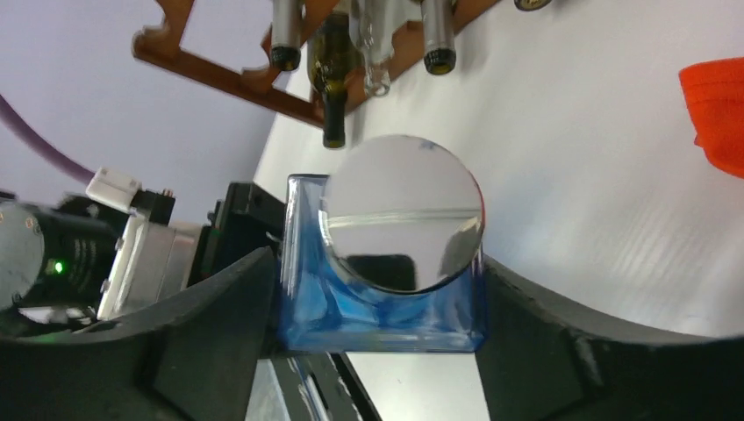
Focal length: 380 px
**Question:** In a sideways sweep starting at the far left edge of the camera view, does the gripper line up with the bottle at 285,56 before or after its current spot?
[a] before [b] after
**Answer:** [a]

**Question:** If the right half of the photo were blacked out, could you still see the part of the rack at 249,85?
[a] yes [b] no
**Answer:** [a]

